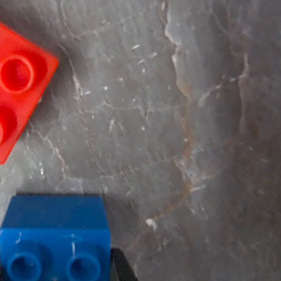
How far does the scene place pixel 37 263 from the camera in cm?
8.0

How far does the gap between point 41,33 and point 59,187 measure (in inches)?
1.91

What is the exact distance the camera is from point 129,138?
103 mm

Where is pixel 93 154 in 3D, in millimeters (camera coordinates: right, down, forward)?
(-16, 4, 101)

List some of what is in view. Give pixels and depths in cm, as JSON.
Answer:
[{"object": "blue square lego brick", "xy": [54, 220], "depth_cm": 8.6}]

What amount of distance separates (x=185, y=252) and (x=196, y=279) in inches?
0.44

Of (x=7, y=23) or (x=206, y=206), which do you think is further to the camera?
(x=206, y=206)

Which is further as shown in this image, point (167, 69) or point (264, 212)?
point (264, 212)

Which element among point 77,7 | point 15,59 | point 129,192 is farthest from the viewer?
point 129,192

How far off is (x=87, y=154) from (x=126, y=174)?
15 millimetres

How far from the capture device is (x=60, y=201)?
3.82 inches

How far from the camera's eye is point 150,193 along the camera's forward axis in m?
0.110

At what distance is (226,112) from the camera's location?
10.8 centimetres

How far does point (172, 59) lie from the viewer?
9.9 centimetres

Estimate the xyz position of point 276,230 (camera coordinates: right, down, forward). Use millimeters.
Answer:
(44, 28, 124)

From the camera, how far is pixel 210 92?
0.105 m

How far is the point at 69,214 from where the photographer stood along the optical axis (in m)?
0.091

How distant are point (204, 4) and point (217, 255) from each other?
8.0 cm
